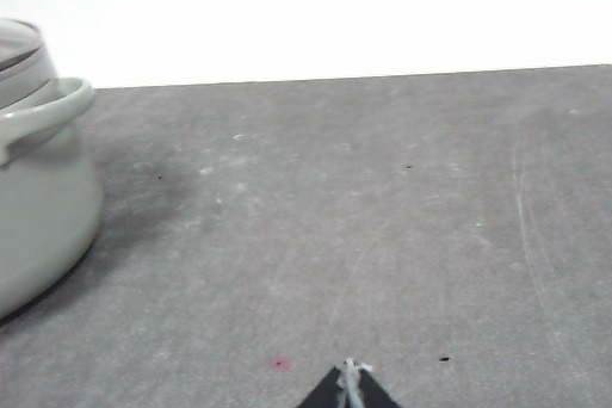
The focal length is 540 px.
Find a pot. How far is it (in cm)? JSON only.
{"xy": [31, 186], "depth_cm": 30.1}
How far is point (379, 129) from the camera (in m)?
0.558
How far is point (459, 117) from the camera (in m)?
0.578
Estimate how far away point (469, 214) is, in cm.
40.9
